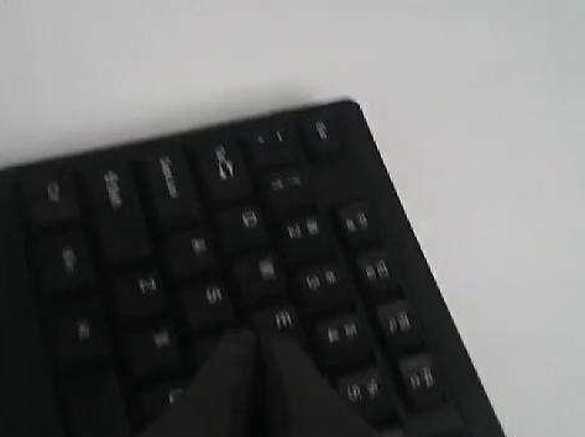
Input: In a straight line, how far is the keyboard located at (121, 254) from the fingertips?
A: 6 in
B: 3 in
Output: B
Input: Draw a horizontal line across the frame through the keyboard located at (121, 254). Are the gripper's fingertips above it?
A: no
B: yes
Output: A
